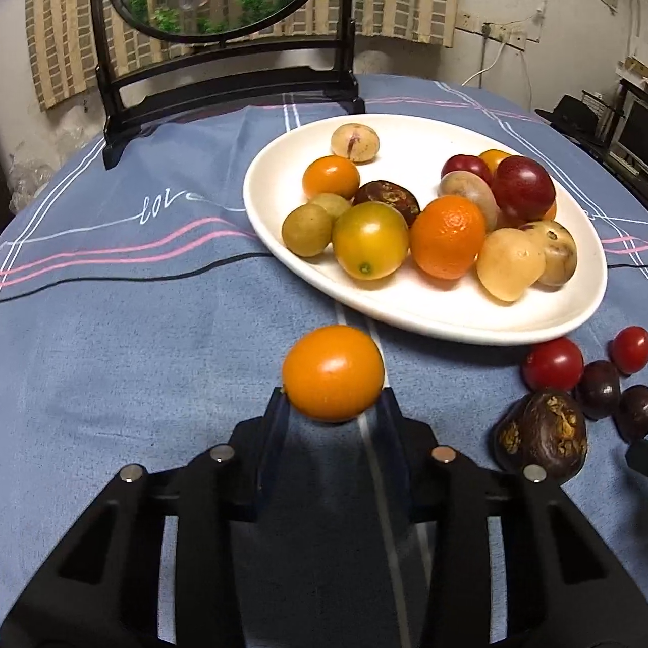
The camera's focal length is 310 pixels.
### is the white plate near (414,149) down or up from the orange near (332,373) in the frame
up

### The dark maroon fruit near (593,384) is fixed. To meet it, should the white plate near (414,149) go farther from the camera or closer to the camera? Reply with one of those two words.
closer

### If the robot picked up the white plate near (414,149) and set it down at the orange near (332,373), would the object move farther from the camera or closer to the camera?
closer

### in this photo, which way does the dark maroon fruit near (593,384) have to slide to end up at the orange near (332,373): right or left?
left

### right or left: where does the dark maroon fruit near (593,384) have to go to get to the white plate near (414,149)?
left

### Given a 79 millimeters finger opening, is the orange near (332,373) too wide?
no

